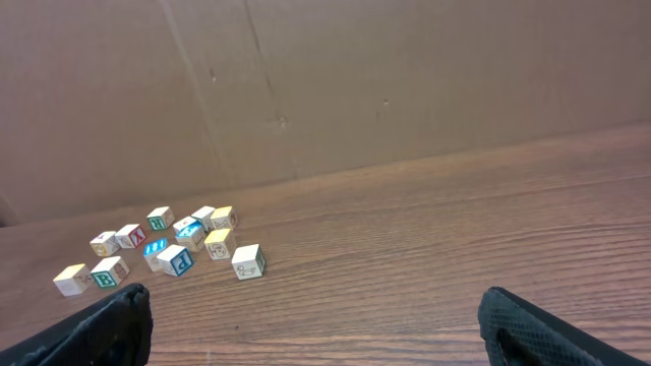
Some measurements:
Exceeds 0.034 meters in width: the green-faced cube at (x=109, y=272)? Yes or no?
yes
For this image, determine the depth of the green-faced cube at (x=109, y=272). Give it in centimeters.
45.8 centimeters
